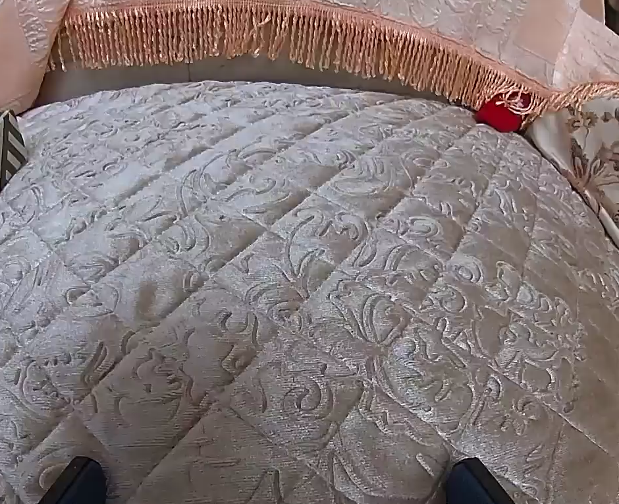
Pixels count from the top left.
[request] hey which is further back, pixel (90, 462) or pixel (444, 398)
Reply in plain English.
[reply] That would be pixel (444, 398).
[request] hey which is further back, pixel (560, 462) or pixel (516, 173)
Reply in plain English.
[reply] That would be pixel (516, 173).
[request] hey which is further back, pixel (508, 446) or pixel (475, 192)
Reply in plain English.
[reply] That would be pixel (475, 192).
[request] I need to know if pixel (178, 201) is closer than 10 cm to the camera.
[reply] No.
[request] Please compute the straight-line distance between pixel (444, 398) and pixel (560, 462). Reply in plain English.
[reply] Around 5.0 cm, point to point.
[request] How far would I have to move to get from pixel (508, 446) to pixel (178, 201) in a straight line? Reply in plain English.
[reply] That's roughly 16.5 cm.
